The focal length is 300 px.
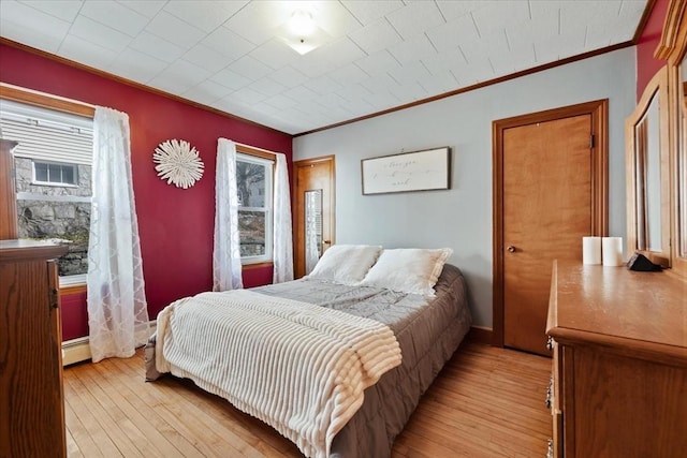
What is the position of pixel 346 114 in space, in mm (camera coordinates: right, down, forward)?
(31, -1344, 3496)

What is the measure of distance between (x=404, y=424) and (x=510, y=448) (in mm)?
527

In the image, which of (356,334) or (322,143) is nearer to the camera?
(356,334)

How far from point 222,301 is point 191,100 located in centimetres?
225

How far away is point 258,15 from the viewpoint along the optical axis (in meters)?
1.83

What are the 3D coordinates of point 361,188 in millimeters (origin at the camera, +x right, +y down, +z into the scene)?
(215, -494, 3623)

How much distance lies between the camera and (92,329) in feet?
7.97

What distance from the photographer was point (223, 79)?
266cm

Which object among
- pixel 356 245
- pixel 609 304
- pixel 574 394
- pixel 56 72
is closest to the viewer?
pixel 574 394

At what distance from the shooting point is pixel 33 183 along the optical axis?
2.32m

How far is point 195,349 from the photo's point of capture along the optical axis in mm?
1877

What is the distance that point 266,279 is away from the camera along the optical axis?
13.0ft

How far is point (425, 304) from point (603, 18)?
215 centimetres

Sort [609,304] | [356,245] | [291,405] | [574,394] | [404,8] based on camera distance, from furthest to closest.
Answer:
[356,245]
[404,8]
[291,405]
[609,304]
[574,394]

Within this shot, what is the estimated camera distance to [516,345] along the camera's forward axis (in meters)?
2.63

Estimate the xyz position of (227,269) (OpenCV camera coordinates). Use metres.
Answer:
(-1.29, 0.45, 3.31)

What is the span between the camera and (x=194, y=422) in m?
1.71

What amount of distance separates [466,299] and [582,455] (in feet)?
7.52

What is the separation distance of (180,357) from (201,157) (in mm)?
2121

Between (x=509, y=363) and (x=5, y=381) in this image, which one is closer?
(x=5, y=381)

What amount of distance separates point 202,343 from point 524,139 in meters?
2.95

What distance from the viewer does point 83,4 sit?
174cm

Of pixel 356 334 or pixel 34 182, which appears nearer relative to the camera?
pixel 356 334
